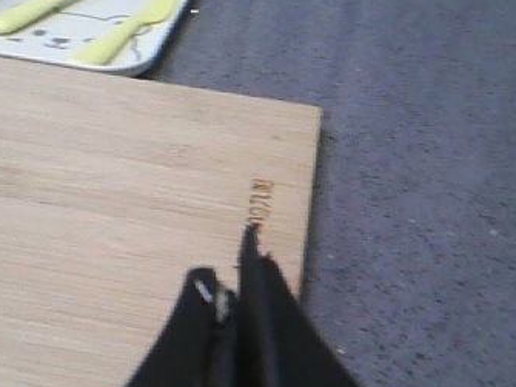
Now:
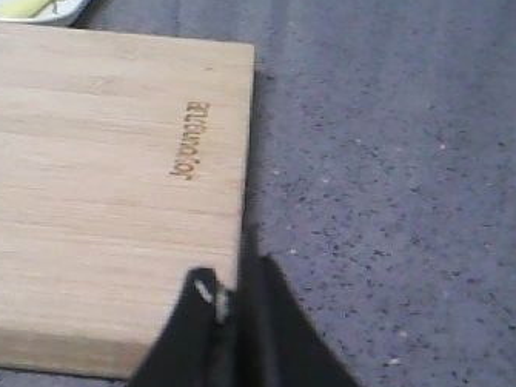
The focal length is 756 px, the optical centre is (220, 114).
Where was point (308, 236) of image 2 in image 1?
[356, 333]
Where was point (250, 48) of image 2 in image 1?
[315, 111]
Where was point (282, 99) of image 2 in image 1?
[342, 166]
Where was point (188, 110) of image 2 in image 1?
[254, 189]
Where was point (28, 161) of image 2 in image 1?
[105, 247]
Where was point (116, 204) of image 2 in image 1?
hidden
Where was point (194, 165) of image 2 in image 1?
hidden
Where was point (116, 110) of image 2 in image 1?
[185, 187]
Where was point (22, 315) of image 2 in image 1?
out of view
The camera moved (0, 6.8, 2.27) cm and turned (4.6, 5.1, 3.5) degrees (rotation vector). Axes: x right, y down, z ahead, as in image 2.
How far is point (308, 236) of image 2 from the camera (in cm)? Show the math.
In image 1: (356, 333)
Lens distortion: small
Corrected for the turn = (356, 333) rotated by (-4.6, -5.1, -3.5) degrees = (305, 390)
Disparity in y = 390 − 236 = 154 px
Pixels from centre = 390 − 114 = 276 px
Depth = (focal length × move down − pixels from centre × move ahead) ÷ disparity = (756 × 6.8 − 276 × 2.27) ÷ 154 = (5140.8 − 626.52) ÷ 154 = 4514.28 ÷ 154 = 29.3 cm
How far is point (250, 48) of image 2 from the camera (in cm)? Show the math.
In image 1: (315, 111)
Lens distortion: small
Corrected for the turn = (315, 111) rotated by (-4.6, -5.1, -3.5) degrees = (249, 168)
Disparity in y = 168 − 48 = 120 px
Pixels from centre = 168 − 114 = 54 px
Depth = (focal length × move down − pixels from centre × move ahead) ÷ disparity = (756 × 6.8 − 54 × 2.27) ÷ 120 = (5140.8 − 122.58) ÷ 120 = 5018.22 ÷ 120 = 41.8 cm
